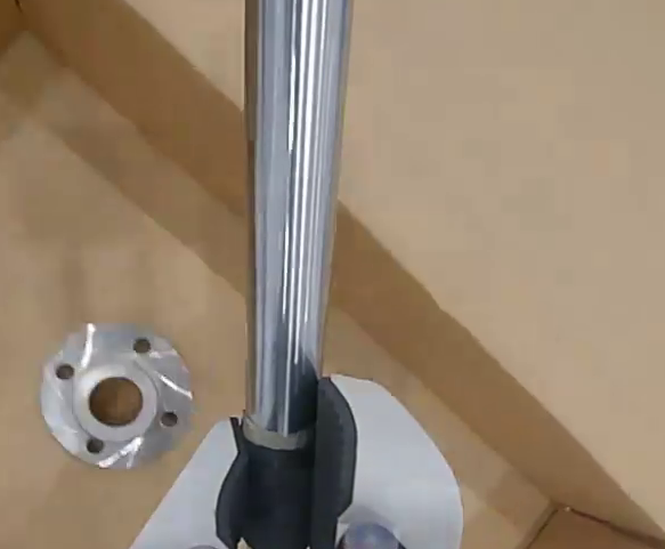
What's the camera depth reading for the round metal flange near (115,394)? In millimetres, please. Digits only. 210
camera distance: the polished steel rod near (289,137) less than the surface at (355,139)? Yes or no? yes
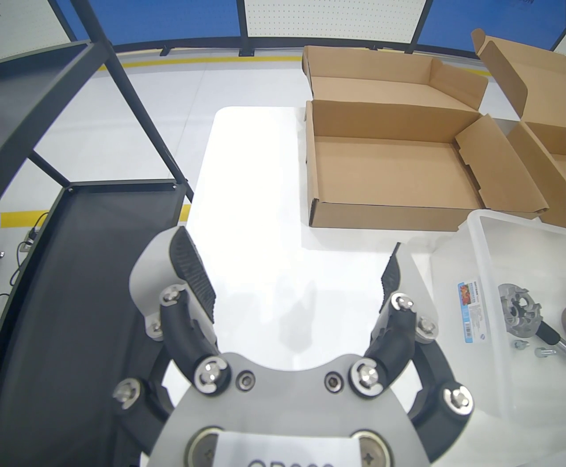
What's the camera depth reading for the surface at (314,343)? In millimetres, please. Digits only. 246
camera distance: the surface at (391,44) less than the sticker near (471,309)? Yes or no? no
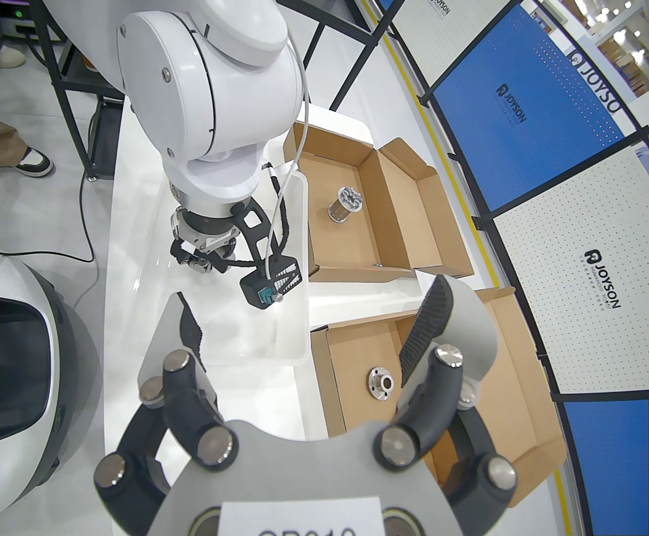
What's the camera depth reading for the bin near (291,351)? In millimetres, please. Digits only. 356
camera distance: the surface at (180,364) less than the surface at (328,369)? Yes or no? yes
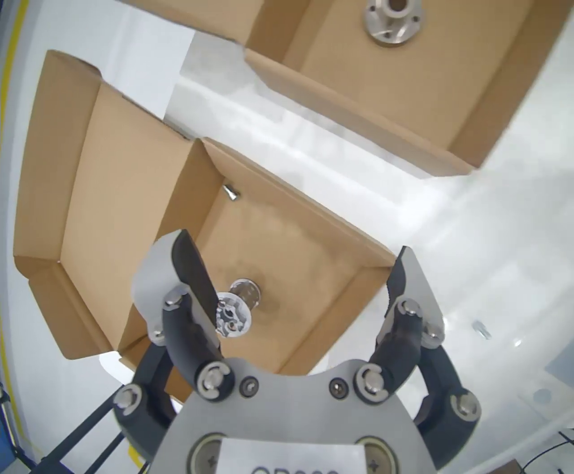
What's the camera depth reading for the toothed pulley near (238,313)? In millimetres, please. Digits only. 240
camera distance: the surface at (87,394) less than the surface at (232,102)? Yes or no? no
